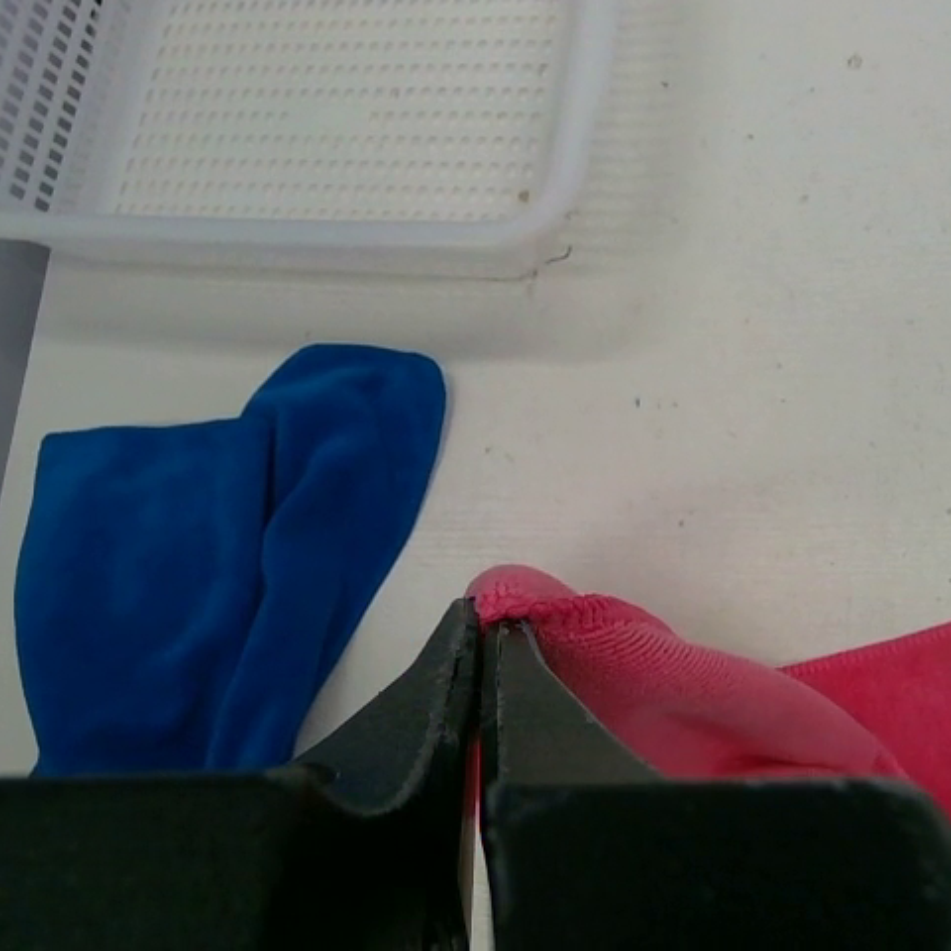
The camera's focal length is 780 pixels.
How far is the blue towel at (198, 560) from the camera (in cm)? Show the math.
Physical size ≈ 16.9 cm
Edges: (18, 567), (396, 554)
Size in pixels = √((396 - 18)² + (567 - 554)²) = 378 px
Distance from the camera = focal length · physical size / size in pixels = 780 · 16.9 / 378 = 34.9 cm
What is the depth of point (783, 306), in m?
0.378
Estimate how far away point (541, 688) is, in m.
0.099
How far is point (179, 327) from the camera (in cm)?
43.6
